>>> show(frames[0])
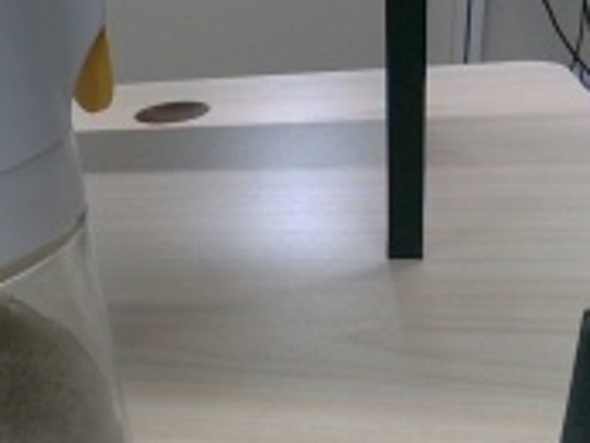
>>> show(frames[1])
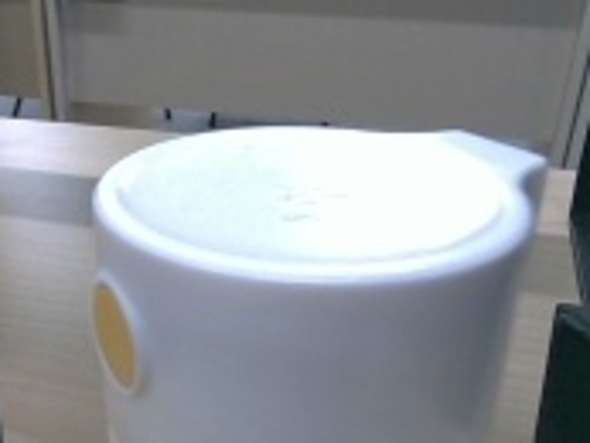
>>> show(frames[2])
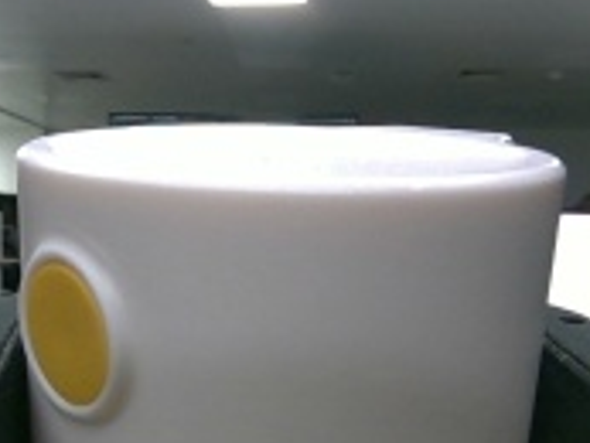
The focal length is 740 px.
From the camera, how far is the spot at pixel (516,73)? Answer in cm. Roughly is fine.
572 cm
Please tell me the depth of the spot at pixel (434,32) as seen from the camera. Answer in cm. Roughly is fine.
504 cm
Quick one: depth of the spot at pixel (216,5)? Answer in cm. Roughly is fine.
462 cm
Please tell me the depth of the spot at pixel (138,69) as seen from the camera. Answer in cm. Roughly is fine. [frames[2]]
565 cm
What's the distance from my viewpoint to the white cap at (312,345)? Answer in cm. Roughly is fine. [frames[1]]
8 cm
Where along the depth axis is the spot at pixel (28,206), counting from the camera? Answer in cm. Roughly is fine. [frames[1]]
41 cm
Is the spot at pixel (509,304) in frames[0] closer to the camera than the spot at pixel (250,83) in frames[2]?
yes
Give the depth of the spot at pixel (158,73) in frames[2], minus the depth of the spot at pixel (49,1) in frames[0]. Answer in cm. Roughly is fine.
566 cm
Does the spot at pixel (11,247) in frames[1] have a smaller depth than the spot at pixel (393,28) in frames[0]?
no
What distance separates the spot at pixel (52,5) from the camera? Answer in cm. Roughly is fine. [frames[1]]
172 cm
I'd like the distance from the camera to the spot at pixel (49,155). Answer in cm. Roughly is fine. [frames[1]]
49 cm
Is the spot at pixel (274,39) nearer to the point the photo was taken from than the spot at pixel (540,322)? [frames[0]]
no
